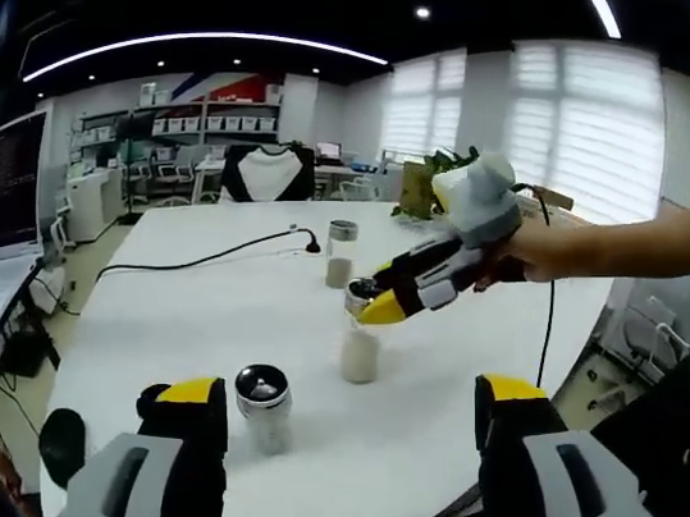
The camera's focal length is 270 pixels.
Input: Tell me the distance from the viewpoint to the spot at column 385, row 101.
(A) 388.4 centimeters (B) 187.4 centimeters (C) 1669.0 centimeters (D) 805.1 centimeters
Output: A
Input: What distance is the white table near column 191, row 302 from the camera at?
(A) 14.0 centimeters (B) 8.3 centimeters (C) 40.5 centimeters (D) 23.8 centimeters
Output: C
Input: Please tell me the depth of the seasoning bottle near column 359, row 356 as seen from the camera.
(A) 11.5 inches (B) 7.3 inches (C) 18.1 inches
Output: A
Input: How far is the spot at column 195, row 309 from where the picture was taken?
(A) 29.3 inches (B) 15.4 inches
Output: B
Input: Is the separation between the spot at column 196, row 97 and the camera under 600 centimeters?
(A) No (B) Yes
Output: B
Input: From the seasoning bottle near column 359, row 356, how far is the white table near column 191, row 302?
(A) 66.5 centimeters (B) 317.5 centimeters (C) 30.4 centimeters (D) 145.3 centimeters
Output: C
